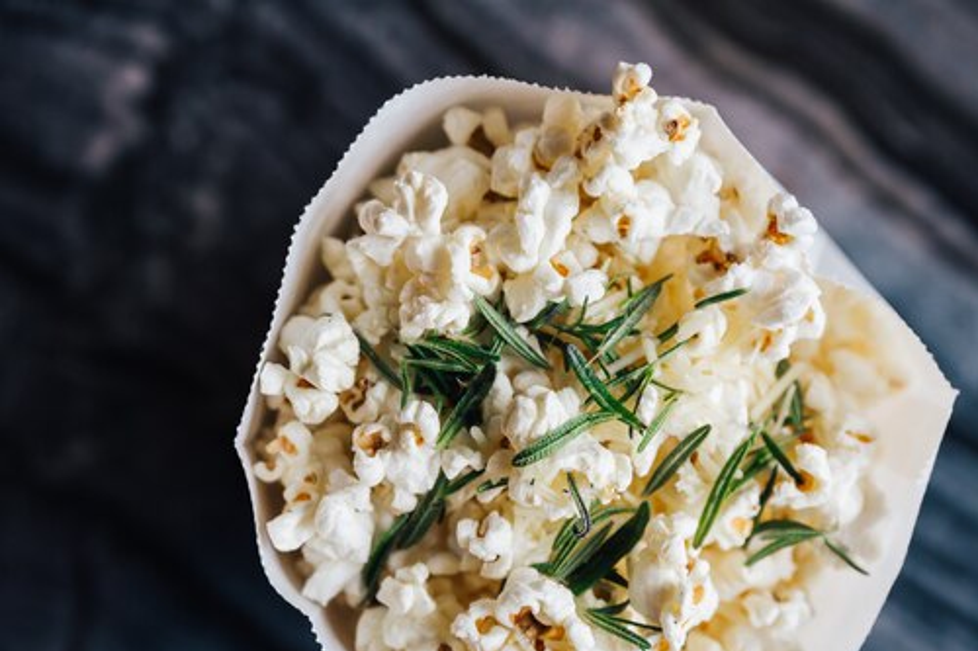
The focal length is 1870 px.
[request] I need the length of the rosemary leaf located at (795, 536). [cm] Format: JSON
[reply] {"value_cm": 3}
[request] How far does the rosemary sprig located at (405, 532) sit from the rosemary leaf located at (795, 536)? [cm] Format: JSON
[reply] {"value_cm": 9}
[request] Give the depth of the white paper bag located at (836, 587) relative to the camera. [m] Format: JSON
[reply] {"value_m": 0.43}
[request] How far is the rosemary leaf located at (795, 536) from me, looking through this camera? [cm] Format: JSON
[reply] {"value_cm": 42}
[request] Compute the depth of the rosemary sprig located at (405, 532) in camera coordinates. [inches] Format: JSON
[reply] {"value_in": 16}
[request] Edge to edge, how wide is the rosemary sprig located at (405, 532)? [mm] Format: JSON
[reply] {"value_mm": 7}
